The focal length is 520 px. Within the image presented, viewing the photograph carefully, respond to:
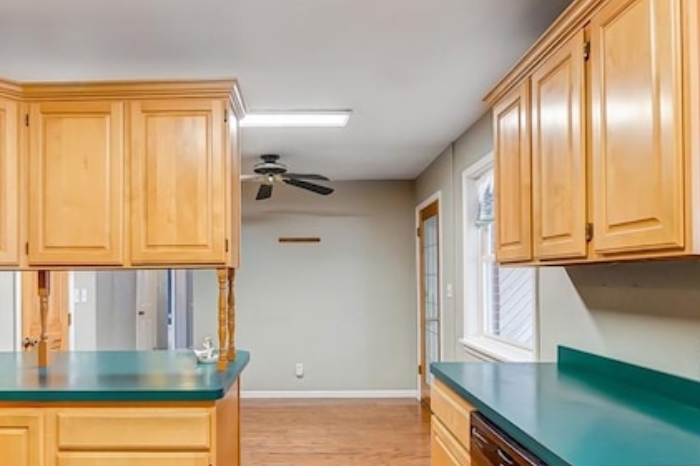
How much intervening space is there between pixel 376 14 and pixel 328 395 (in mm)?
4344

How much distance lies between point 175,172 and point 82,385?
3.12ft

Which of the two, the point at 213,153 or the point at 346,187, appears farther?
the point at 346,187

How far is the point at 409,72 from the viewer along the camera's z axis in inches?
112

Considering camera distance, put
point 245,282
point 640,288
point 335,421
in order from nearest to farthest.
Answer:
point 640,288
point 335,421
point 245,282

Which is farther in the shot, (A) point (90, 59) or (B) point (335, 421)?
(B) point (335, 421)

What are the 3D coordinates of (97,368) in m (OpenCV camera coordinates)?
(-1.16, 0.62, 2.28)

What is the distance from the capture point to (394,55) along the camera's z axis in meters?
2.63

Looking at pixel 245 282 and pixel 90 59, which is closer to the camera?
pixel 90 59

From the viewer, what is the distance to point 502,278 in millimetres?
3750

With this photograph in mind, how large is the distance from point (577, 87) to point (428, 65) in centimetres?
109

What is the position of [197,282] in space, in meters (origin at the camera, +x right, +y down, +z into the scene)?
(-1.68, 0.54, 5.57)

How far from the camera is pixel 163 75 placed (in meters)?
2.78

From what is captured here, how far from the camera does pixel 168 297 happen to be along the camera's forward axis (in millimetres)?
5775

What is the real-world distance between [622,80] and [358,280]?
14.3 feet

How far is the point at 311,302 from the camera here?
572cm

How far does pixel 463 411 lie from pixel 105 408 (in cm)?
135

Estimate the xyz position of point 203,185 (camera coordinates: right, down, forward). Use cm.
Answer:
(-63, -20, 223)

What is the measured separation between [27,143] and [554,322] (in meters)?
2.62

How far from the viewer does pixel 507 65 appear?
284 cm

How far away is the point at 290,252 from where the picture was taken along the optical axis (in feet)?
18.8

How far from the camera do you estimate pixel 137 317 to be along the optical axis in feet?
17.5

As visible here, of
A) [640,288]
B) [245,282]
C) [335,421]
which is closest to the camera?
[640,288]
